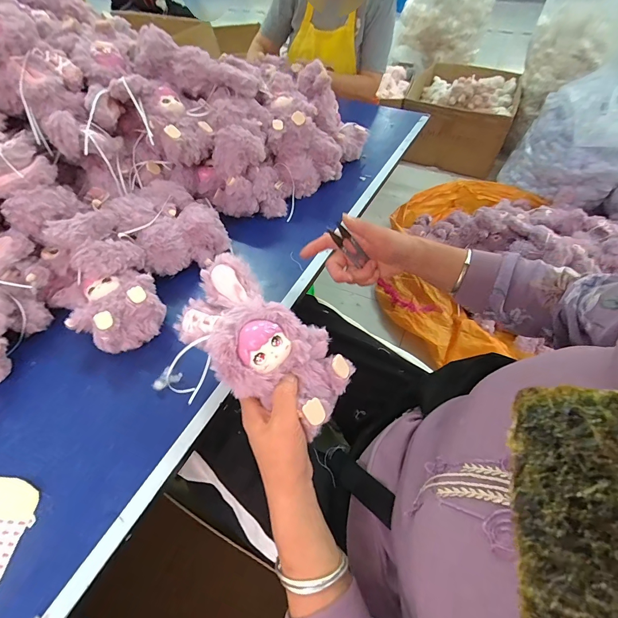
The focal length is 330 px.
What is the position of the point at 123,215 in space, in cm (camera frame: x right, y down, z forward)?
(-28.6, -14.4, 51.4)

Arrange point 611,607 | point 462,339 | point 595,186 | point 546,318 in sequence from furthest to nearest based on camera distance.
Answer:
point 595,186 → point 462,339 → point 546,318 → point 611,607

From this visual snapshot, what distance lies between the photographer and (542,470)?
8.4cm

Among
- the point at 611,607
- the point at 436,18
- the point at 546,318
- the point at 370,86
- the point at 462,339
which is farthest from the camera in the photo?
the point at 436,18

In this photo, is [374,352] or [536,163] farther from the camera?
[536,163]

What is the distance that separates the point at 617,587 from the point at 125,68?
0.766 meters

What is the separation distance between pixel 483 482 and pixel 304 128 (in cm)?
58.1

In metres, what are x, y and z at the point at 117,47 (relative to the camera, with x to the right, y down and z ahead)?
(-0.324, -0.441, 0.564)

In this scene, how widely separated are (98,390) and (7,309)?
6.95 inches

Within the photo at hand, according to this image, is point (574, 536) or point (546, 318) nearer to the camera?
point (574, 536)

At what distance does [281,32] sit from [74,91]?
2.686 ft

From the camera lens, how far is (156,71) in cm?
57.9

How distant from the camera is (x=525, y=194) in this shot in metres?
1.374

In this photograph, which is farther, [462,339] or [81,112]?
[462,339]

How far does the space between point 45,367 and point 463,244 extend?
122.3 cm

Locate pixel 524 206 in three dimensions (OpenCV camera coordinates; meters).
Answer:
(0.882, -0.422, 1.368)

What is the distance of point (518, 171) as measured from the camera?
4.588ft

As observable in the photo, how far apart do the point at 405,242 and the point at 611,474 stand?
0.382m

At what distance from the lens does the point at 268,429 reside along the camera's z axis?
1.058ft

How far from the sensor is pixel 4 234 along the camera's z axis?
48.1 cm

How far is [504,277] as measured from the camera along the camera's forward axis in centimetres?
43.1

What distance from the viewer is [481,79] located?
5.072ft

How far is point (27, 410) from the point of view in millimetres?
422
